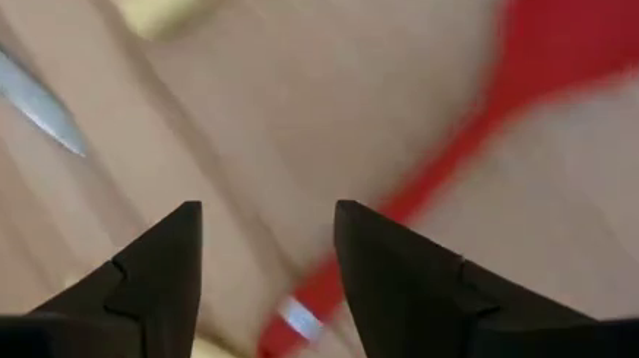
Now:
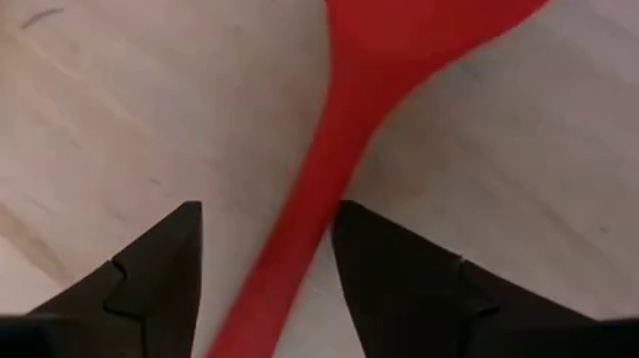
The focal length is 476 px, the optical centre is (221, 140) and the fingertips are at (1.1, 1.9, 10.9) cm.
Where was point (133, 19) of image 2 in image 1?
[352, 18]
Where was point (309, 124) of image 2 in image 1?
[452, 119]
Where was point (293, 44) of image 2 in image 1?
[457, 65]
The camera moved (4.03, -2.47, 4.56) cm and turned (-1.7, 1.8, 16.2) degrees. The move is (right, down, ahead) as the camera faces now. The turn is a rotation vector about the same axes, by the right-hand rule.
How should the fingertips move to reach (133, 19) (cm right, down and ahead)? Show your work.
Match in image 1: (352, 18)
Lens distortion: small
Without the rotation = (352, 18) rotated by (1.7, -1.8, -16.2) degrees = (296, -26)
Shift in x = 296 - 133 = 163 px
Pixels from centre = 296 - 221 = 75 px
Depth = (focal length * move right - pixels from centre * move ahead) / shift = (476 * 4.03 - 75 * 4.56) / 163 = (1918.28 - 342) / 163 = 1576.28 / 163 = 9.7 cm
Right of the camera = (x - centre x) * depth / focal length = (133 - 221) * 9.7 / 476 = -1.8 cm
Down from the camera = (y - centre y) * depth / focal length = (19 - 140) * 9.7 / 476 = -2.5 cm
From the fingertips = (right, down, depth) - fingertips = (-1.8, -2.5, 9.7) - (1.1, 1.9, 10.9) = (-2.9, -4.4, -1.2) cm
If I closed now, would that point be between the fingertips? no
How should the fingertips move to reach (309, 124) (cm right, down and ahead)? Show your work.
Match in image 1: (452, 119)
Lens distortion: small
Without the rotation = (452, 119) rotated by (1.7, -1.8, -16.2) degrees = (418, 44)
Shift in x = 418 - 309 = 109 px
Pixels from centre = 418 - 221 = 197 px
Depth = (focal length * move right - pixels from centre * move ahead) / shift = (476 * 4.03 - 197 * 4.56) / 109 = (1918.28 - 898.32) / 109 = 1019.96 / 109 = 9.4 cm
Right of the camera = (x - centre x) * depth / focal length = (309 - 221) * 9.4 / 476 = 1.7 cm
Down from the camera = (y - centre y) * depth / focal length = (124 - 140) * 9.4 / 476 = -0.3 cm
From the fingertips = (right, down, depth) - fingertips = (1.7, -0.3, 9.4) - (1.1, 1.9, 10.9) = (0.6, -2.2, -1.5) cm
If I closed now, would that point be between the fingertips? no
